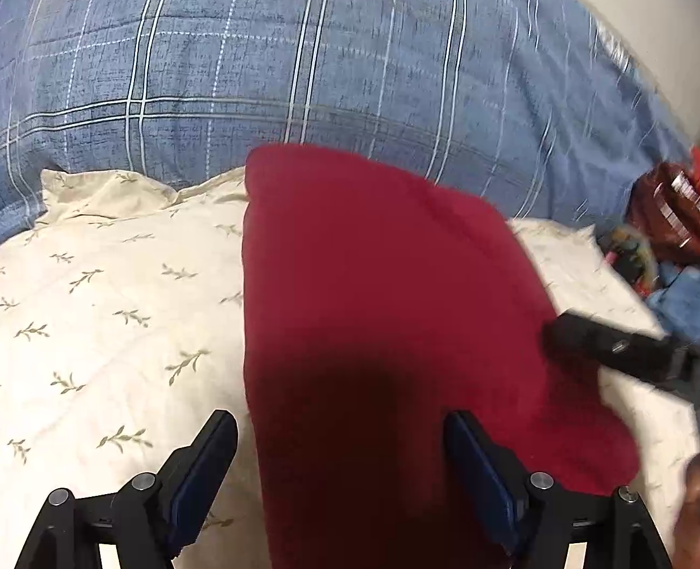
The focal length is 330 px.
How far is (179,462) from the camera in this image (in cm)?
7.5

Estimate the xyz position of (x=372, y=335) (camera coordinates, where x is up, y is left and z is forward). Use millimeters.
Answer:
(-20, -9, 132)

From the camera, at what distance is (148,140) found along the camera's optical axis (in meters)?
0.239

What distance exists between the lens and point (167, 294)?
0.184 meters

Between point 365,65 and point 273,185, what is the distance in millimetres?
186

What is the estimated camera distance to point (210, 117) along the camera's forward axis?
25.1 cm

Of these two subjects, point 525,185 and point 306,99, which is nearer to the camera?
point 306,99

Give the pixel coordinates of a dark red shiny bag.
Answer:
(681, 216)

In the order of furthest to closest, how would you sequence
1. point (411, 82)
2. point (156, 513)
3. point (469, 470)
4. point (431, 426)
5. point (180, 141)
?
point (411, 82) → point (180, 141) → point (431, 426) → point (469, 470) → point (156, 513)

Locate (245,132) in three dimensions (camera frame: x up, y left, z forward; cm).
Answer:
(14.0, 9.3, 26.9)

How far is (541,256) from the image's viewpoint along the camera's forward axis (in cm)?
34.9

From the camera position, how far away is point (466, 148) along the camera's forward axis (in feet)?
1.116

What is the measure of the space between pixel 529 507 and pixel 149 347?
18.2cm

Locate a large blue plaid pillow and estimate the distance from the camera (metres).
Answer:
(283, 76), 0.257 metres

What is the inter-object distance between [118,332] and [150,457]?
7.9 centimetres

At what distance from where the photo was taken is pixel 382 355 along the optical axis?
12.8 centimetres

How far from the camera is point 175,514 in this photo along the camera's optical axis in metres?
0.057

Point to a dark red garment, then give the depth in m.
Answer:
(380, 334), 0.133 m

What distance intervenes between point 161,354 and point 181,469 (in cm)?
9.8

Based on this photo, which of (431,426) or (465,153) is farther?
(465,153)
